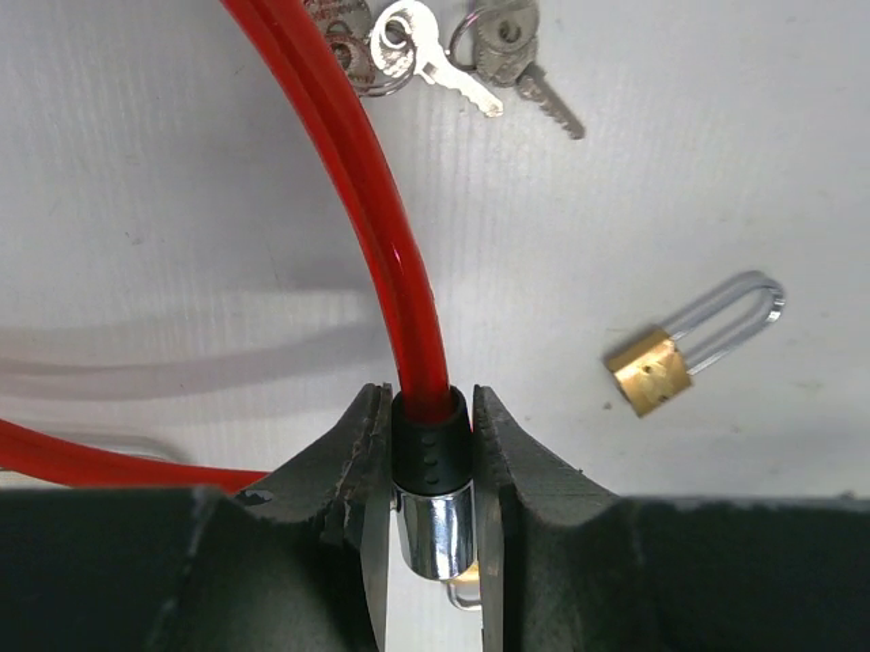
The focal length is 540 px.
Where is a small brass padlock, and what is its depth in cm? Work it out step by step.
Location: (650, 370)
Edges: (621, 390), (781, 286)
Span in the image = sqrt((781 - 621)^2 + (390 - 286)^2) = 191 px
True span: about 7.9 cm
Depth = focal length * true span / span in the image = 540 * 7.9 / 191 = 22.3 cm
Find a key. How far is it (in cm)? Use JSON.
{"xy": [430, 68], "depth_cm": 15.2}
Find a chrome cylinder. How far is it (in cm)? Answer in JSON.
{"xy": [437, 523], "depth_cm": 14.3}
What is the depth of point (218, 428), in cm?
19.5
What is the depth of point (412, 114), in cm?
15.8
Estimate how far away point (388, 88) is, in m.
0.152
